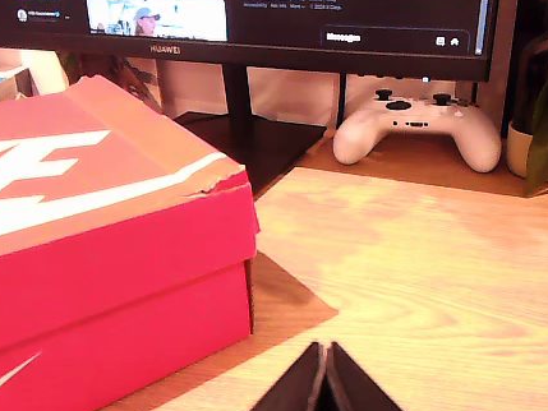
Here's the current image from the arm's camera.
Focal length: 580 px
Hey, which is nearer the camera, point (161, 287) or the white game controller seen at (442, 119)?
Point (161, 287) is the nearer one.

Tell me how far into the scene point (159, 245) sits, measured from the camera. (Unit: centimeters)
Close to 28.2 cm.

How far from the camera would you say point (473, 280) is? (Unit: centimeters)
About 38.4 cm.

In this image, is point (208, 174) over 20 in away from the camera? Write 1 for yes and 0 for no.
0

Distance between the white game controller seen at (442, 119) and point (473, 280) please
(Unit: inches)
Around 8.5 in, point to point.

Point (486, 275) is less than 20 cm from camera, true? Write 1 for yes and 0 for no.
0

